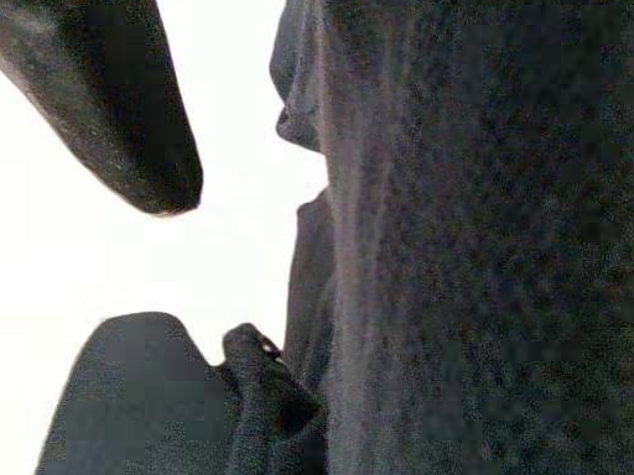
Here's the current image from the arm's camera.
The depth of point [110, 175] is 7.9cm.
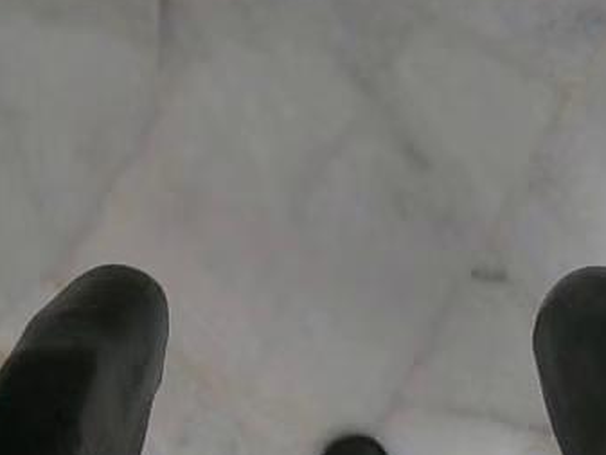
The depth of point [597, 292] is 9.3cm.
